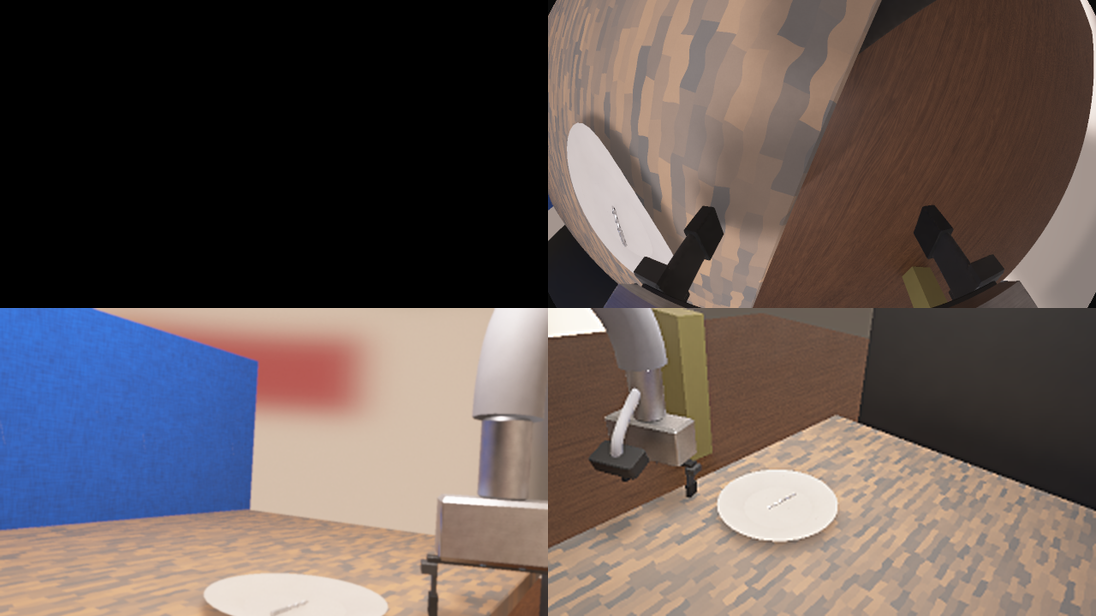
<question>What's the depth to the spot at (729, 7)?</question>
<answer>6.0 centimeters</answer>
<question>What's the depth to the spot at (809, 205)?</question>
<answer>101.6 centimeters</answer>
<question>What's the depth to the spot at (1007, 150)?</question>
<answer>93.8 centimeters</answer>
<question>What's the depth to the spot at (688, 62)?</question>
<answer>6.8 centimeters</answer>
